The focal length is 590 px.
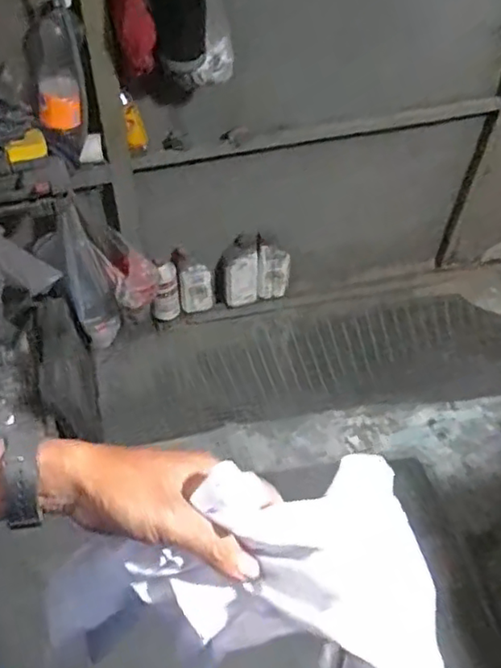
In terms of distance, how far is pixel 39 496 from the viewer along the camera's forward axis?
0.384 m

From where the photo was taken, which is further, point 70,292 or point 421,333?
point 421,333

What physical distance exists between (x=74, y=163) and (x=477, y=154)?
100.2cm

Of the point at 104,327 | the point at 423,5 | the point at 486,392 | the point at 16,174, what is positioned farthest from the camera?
the point at 486,392

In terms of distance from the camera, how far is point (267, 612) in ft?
1.337

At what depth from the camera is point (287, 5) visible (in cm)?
120.4

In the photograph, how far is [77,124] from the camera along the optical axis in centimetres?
117.5

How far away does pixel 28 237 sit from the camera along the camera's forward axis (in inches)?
49.87

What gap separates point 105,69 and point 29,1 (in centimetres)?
21.2

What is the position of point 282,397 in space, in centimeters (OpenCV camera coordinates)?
(7.7, 17.0, 166.5)

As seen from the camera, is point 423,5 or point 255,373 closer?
point 423,5

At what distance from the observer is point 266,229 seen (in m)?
1.663

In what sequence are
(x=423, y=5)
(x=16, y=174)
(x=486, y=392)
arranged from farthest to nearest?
(x=486, y=392) → (x=423, y=5) → (x=16, y=174)

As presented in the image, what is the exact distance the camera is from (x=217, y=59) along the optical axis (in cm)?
109.3

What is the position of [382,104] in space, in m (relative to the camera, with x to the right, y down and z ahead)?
(0.302, -0.542, 1.405)

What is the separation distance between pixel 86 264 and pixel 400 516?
106.3cm

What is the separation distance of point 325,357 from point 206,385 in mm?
338

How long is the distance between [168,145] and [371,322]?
2.524 ft

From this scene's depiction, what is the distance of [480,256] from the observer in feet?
5.866

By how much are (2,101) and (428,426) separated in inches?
49.22

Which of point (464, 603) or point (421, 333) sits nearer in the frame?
point (464, 603)

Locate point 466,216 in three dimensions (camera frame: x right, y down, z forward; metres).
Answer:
(0.576, -0.328, 1.691)

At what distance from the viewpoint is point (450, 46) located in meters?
1.333
